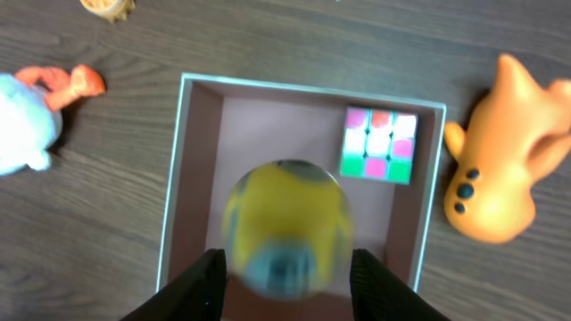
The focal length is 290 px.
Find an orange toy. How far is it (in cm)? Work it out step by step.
Pixel: (512, 147)
Edges: (459, 229), (536, 83)
Span in pixels = sqrt((536 - 459)**2 + (229 - 83)**2) = 165 px
True span ~ 12.6 cm
Depth = focal length * true span / span in pixels = 290 * 12.6 / 165 = 22.1 cm
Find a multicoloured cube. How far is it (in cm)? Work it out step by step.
Pixel: (377, 152)
Edges: (344, 140), (413, 149)
Span in pixels = sqrt((413 - 344)**2 + (149 - 140)**2) = 70 px
True span ~ 5.5 cm
Depth = focal length * true span / span in pixels = 290 * 5.5 / 70 = 22.8 cm
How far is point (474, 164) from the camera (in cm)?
23.5
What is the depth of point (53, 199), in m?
0.34
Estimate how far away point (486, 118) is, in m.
0.24
